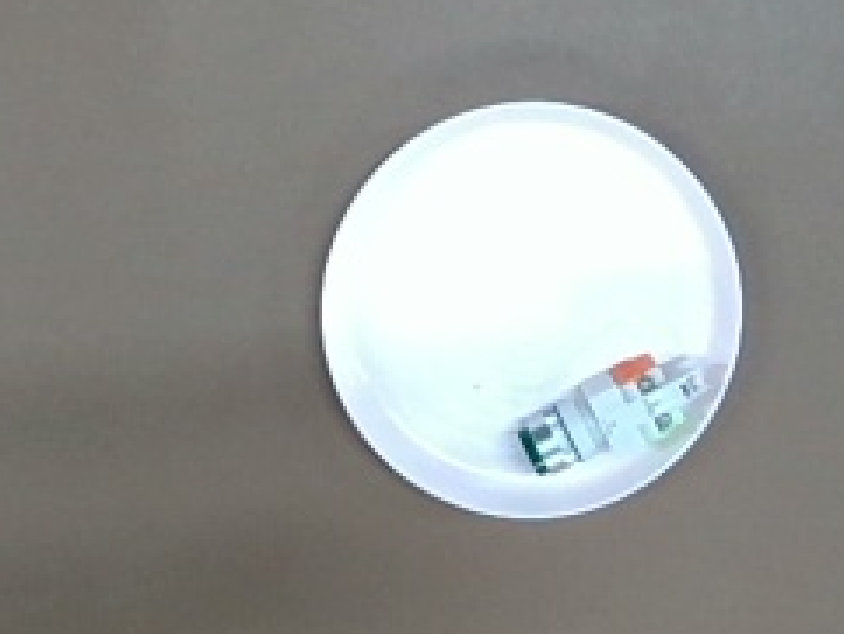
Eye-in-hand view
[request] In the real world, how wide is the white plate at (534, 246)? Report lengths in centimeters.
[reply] I'd say 18.5cm.
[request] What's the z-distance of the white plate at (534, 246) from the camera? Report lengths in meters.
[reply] Looks like 0.606m.
